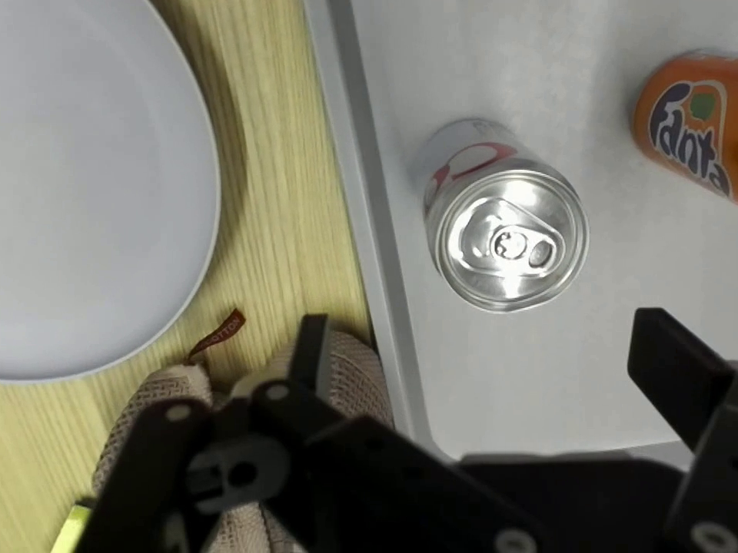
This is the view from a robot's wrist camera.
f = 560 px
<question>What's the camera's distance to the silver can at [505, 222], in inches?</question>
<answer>7.5</answer>
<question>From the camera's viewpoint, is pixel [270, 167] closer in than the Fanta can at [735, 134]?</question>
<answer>No</answer>
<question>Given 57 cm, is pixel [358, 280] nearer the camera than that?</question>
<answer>Yes</answer>
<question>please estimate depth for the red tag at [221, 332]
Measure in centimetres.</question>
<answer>32.4</answer>
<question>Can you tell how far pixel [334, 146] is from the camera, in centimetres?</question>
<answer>27.5</answer>
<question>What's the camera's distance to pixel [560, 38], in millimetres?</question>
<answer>264</answer>
